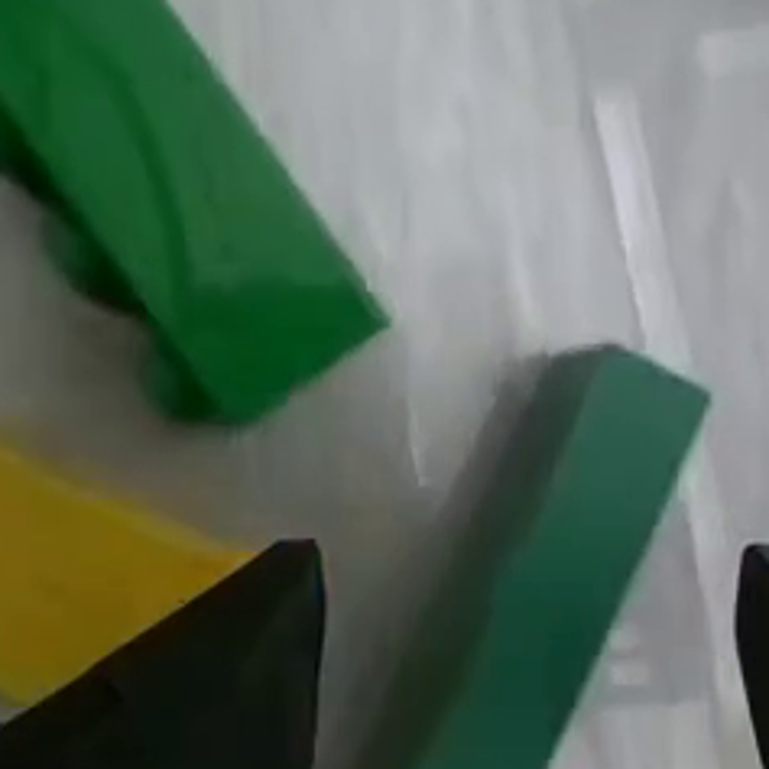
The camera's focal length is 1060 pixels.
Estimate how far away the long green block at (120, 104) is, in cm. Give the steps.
Real size: about 2.2 cm
Endpoints: (17, 178), (197, 50)
Apparent size = sqrt((197 - 17)^2 + (178 - 50)^2) = 221 px
Depth = focal length * real size / apparent size = 1060 * 2.2 / 221 = 10.6 cm
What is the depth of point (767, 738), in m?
0.096
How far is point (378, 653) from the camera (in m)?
0.135
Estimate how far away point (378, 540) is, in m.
0.136
